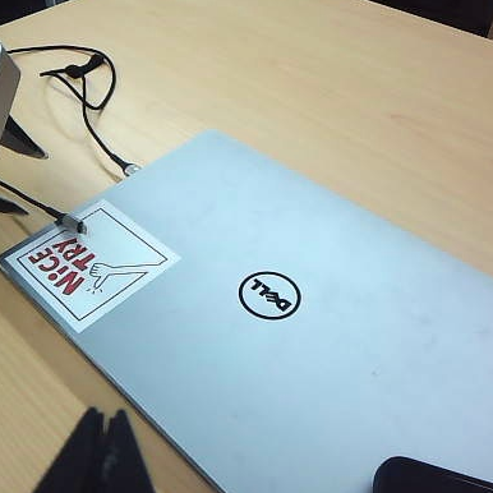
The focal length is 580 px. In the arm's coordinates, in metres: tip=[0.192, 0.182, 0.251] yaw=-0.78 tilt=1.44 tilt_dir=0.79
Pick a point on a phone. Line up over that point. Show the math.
Phone: pixel (462, 491)
Going straight down, the gripper lands: below the picture
Offset right in the picture ≈ 0.150 m
Offset up in the picture ≈ 0.083 m
Picture right, in the arm's axes = (cos(yaw), sin(yaw)) = (cos(-0.78), sin(-0.78)) = (0.711, -0.703)
Picture up, in the arm's axes = (-sin(yaw), cos(yaw)) = (0.703, 0.711)
Move = offset right × picture right + offset up × picture up = 0.150 × (0.711, -0.703) + 0.083 × (0.703, 0.711) = (0.165, -0.046) m
Goal = tip + move = (0.192, 0.182) + (0.165, -0.046) = (0.357, 0.136) m
Length of the move = √(0.165² + (-0.046)²) = 0.171 m
Lined up already (within 0.02 m)? 0.171 ≥ 0.02, so no
